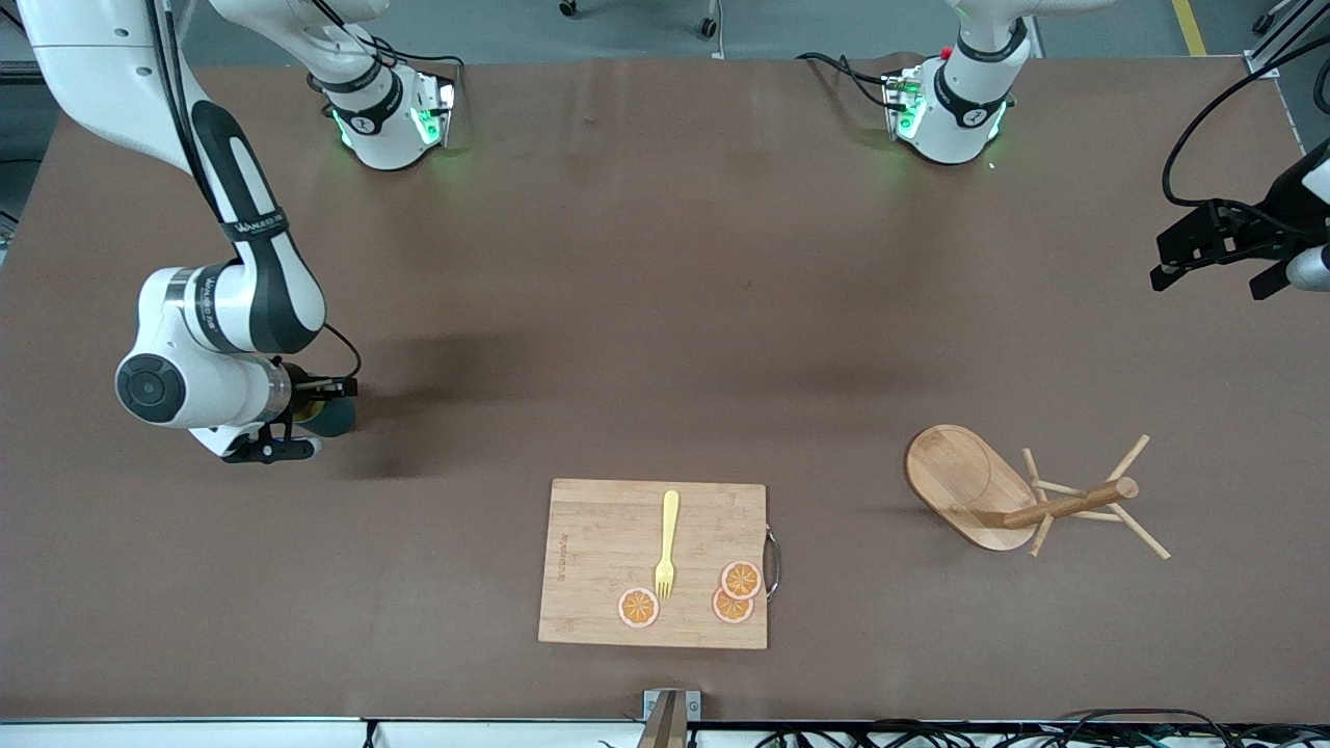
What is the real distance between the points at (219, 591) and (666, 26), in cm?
224.6
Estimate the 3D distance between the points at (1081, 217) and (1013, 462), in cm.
49.6
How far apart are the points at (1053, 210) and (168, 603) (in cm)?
158.9
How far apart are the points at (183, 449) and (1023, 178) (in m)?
1.523
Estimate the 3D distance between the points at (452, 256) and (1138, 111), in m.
1.331
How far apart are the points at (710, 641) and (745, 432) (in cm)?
32.0
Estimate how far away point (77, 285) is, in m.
1.203
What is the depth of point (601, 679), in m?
0.978
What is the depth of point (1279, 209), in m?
0.522
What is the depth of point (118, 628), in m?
1.007
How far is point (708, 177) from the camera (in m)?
1.263
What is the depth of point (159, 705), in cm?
97.2
